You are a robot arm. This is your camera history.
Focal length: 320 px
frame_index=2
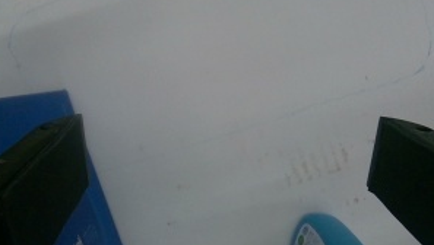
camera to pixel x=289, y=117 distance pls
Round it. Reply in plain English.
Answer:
Around 0.34 meters.
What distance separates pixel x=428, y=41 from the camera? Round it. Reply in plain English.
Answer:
0.34 meters or so.
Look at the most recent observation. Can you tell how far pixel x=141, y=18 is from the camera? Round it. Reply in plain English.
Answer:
That's 0.31 meters.
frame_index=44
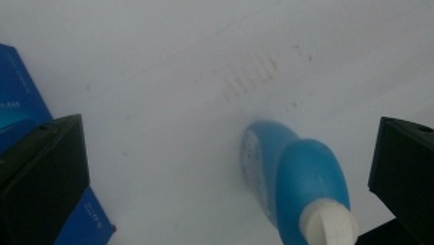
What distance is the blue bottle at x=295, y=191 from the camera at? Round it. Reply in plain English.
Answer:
Somewhere near 0.22 meters.
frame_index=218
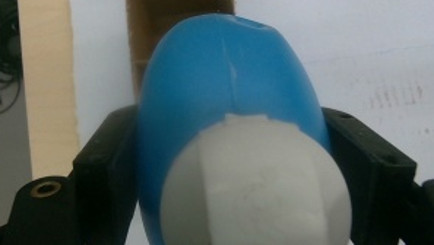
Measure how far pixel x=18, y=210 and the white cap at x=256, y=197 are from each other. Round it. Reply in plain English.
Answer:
About 0.05 meters, straight-line.
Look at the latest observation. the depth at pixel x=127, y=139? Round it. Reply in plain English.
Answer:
It's 0.08 meters away.
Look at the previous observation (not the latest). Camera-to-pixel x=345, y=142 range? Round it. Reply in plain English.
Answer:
0.39 meters, roughly.
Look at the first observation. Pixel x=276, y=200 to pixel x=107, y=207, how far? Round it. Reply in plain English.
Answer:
Roughly 0.18 meters in a straight line.
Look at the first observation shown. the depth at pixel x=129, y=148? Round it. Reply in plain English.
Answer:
Maybe 0.32 meters.
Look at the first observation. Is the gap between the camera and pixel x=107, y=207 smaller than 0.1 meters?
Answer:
no
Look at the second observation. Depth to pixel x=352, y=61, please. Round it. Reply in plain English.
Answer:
I'd say 0.38 meters.
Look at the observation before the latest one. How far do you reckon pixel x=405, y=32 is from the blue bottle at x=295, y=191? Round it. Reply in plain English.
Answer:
Straight line: 0.28 meters.
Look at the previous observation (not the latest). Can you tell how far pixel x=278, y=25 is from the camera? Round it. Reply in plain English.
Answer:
Roughly 0.36 meters from the viewpoint.
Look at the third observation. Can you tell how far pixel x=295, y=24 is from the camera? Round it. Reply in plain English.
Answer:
Maybe 0.45 meters.
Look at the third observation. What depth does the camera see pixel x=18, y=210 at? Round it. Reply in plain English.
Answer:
Looks like 0.06 meters.
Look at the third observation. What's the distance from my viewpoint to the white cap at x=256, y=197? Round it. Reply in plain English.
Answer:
I'd say 0.06 meters.
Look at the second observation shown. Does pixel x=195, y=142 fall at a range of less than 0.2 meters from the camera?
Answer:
no
